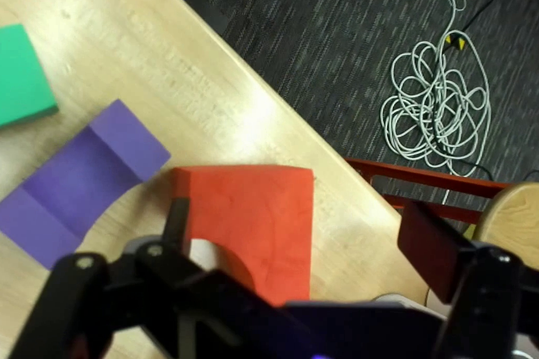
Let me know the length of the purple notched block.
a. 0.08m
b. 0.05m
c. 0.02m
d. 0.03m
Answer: a.
